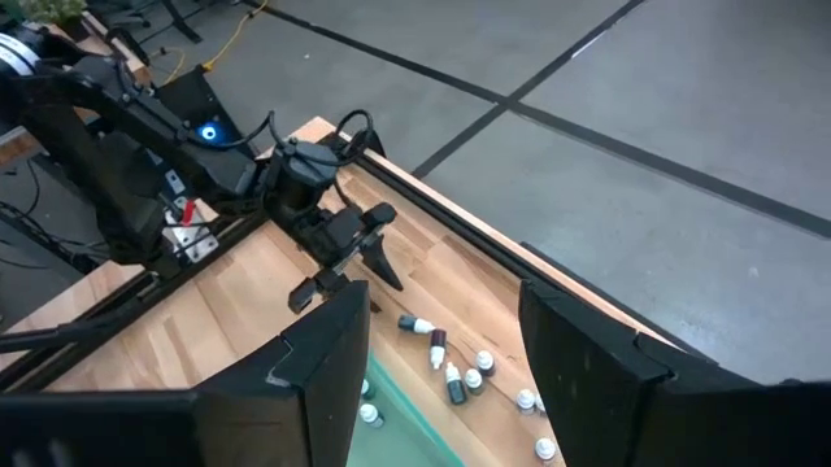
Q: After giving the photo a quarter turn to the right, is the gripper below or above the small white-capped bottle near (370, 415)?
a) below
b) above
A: a) below
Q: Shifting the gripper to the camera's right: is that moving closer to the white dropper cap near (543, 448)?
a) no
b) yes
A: b) yes
